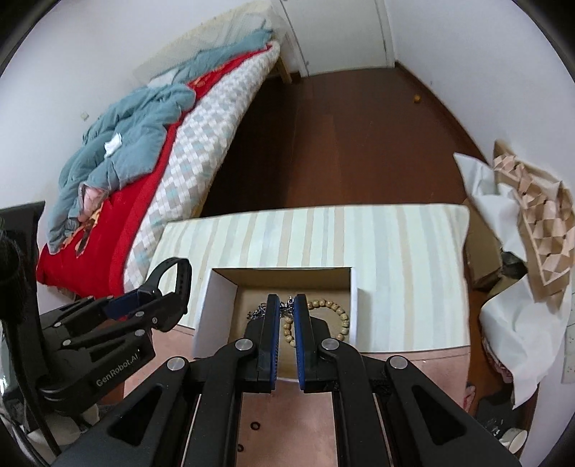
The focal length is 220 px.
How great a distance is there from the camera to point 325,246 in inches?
12.54

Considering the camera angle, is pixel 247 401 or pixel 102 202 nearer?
pixel 247 401

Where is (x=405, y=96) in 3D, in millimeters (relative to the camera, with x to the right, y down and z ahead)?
(854, -1056, 1143)

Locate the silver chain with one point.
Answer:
(286,305)

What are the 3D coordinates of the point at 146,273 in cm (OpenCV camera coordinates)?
(-30.1, 6.4, 40.8)

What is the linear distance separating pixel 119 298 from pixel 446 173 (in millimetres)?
1156

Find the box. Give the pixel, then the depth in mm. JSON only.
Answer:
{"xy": [216, 305], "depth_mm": 276}

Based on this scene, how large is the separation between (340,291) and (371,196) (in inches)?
27.48

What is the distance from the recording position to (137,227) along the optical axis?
0.435 metres

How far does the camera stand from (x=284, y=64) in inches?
61.15

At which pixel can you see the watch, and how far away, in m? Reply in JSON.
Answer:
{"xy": [179, 283], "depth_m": 0.200}

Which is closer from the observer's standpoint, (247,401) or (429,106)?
(247,401)

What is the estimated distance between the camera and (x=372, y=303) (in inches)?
10.23

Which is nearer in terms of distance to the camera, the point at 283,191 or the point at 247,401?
the point at 247,401

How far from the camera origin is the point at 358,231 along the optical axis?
31.2 centimetres

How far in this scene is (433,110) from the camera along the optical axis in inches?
39.46

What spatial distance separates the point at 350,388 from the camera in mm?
53

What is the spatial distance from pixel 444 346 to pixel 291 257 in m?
0.251

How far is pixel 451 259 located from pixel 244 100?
36.64 inches

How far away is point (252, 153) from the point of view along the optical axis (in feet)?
4.065
